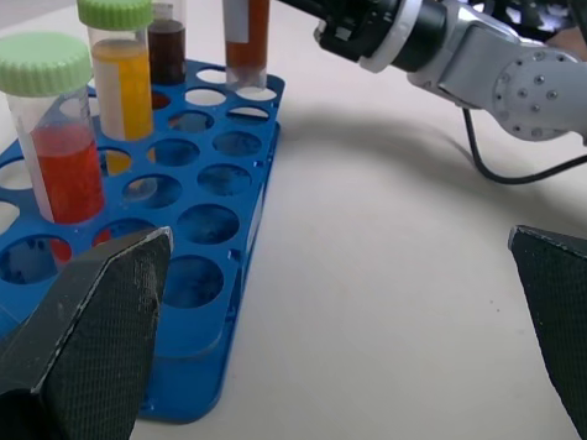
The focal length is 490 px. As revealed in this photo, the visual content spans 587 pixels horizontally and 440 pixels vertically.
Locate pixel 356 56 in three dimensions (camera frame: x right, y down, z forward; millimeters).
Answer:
(39, -103, 304)

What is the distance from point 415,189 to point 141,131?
0.179m

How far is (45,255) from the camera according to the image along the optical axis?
0.694 feet

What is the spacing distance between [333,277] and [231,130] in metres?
0.104

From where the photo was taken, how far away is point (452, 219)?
1.012 feet

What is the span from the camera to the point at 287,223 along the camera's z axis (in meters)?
0.289

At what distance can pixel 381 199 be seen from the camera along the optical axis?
31.7 centimetres

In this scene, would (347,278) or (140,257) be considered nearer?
(140,257)

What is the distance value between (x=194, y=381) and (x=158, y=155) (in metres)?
0.128

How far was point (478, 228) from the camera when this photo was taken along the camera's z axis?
0.999 ft

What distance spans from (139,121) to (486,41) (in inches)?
8.36

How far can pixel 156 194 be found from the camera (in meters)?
0.244

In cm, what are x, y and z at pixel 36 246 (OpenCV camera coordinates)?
(-11.0, 1.1, 21.0)

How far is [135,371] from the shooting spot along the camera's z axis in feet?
0.270

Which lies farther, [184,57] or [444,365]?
[184,57]

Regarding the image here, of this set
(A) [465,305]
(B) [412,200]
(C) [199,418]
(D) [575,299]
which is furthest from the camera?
(B) [412,200]

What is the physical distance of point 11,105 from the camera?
177mm

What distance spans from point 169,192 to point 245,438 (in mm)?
120

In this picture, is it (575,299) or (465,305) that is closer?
(575,299)

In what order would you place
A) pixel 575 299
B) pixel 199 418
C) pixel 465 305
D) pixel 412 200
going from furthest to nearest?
pixel 412 200
pixel 465 305
pixel 199 418
pixel 575 299

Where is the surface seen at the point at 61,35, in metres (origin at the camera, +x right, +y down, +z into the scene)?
(-0.090, -0.072, 0.186)

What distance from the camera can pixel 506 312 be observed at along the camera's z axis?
25.3cm
